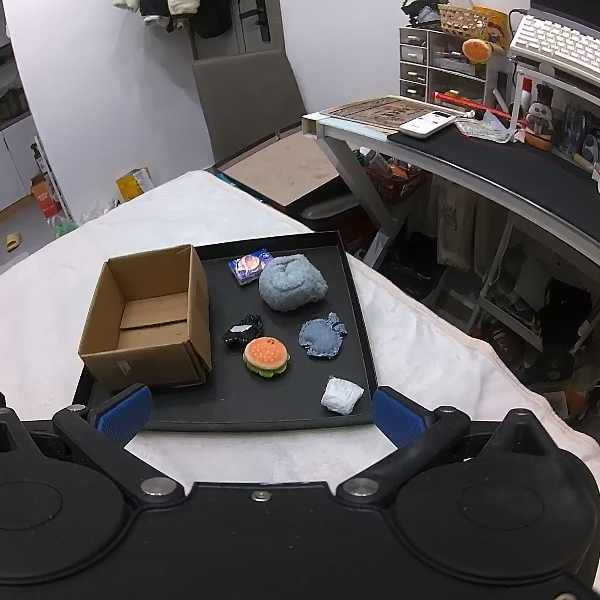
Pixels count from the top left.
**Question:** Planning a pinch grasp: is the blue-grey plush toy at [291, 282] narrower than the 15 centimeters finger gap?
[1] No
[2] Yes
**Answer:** 2

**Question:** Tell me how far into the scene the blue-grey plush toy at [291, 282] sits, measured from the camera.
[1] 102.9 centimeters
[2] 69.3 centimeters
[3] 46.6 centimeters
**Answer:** 3

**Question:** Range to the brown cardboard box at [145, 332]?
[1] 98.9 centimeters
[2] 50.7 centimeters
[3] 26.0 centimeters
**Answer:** 2

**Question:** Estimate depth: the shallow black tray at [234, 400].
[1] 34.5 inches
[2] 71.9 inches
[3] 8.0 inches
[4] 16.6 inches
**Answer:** 4

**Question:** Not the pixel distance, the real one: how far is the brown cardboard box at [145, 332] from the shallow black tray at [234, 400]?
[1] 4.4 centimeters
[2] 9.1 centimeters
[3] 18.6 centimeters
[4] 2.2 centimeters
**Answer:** 3

